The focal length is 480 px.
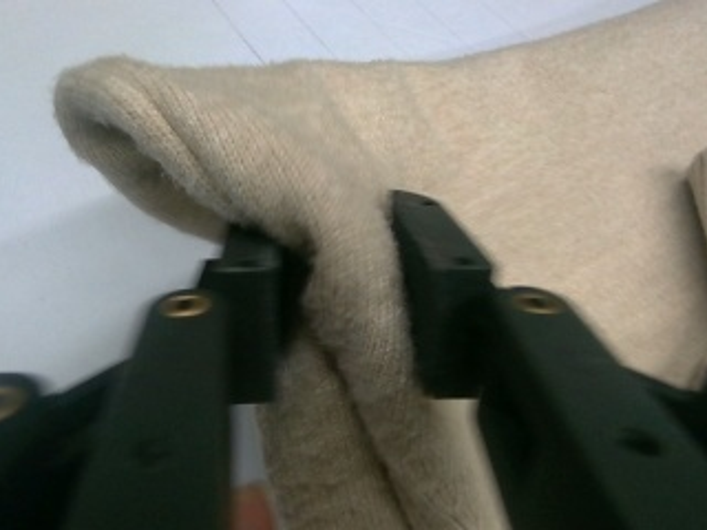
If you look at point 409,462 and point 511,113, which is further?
point 511,113

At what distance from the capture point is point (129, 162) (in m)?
0.099

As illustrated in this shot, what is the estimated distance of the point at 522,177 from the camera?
17.3 cm

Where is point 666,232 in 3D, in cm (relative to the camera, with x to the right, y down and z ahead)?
(11.1, -1.1, 18.1)

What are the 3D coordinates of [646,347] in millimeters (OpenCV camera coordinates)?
(91, 26, 158)

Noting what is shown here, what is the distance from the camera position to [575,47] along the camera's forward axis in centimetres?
21.2

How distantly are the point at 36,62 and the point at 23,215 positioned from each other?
8.0 cm

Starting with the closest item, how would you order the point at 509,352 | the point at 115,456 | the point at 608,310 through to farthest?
the point at 115,456, the point at 509,352, the point at 608,310

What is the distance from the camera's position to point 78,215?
0.508ft

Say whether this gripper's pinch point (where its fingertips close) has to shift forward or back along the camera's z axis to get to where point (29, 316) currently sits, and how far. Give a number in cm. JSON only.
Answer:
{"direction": "forward", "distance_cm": 2.7}

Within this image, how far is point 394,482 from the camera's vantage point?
0.095 m

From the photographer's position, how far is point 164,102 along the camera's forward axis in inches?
3.33

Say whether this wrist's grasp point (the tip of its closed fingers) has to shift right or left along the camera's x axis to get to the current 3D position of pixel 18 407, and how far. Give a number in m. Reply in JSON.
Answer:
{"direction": "left", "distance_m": 0.037}

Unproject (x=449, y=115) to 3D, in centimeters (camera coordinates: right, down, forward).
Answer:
(3.3, -5.2, 17.0)

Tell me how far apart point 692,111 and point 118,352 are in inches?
9.58

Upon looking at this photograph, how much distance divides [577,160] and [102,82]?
163 millimetres

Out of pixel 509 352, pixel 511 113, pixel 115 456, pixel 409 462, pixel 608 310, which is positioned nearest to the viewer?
pixel 115 456

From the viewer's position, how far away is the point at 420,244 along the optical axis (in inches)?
3.53

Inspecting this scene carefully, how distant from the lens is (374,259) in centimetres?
9.6

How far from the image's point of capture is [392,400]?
0.306ft

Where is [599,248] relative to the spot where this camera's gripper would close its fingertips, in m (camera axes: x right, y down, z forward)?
(0.089, -0.001, 0.064)

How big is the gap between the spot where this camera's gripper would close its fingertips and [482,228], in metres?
0.071

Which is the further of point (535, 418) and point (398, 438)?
point (398, 438)

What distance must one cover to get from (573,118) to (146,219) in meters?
0.164

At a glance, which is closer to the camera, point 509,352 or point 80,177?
point 509,352

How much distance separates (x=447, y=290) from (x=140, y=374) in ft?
0.162
